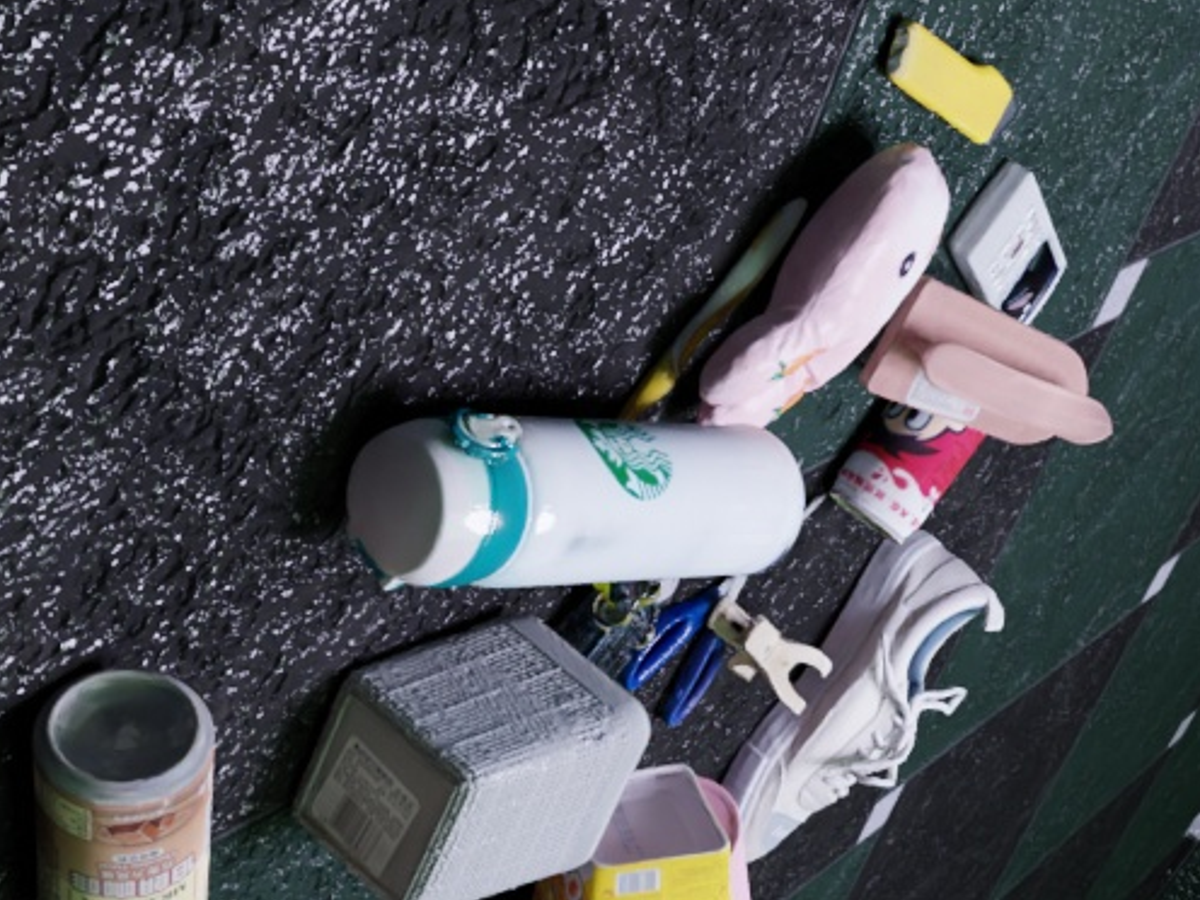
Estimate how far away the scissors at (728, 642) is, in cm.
117.1
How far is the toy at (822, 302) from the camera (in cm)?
98.7
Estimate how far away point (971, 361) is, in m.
1.10
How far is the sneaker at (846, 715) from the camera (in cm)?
137.3
